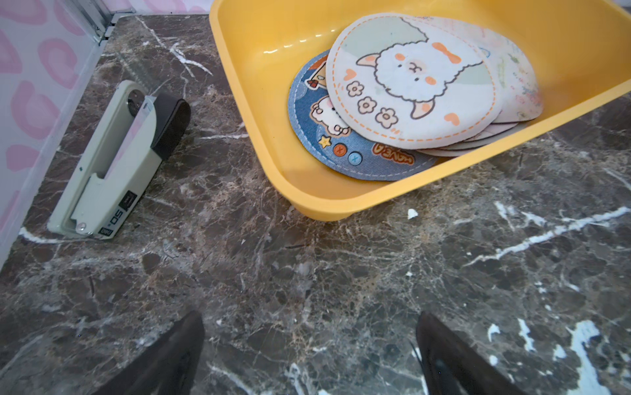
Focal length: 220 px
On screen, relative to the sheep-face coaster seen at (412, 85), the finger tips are lower.
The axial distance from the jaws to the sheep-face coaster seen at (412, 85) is 18.6 cm.
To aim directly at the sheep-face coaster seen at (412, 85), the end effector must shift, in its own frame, up.
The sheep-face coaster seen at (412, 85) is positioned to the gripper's right.
